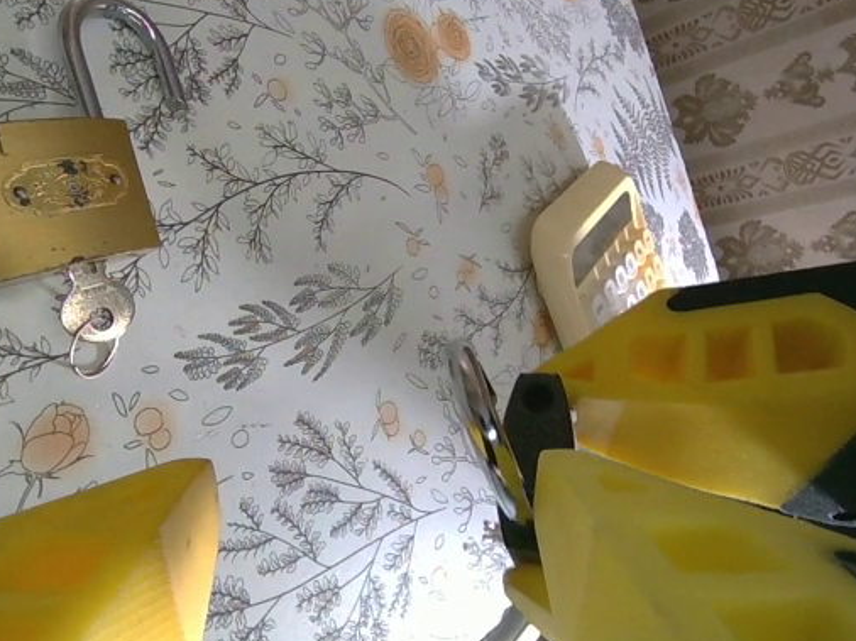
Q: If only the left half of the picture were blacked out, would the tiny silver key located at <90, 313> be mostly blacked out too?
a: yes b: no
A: a
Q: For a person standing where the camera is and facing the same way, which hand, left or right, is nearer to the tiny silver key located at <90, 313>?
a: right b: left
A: b
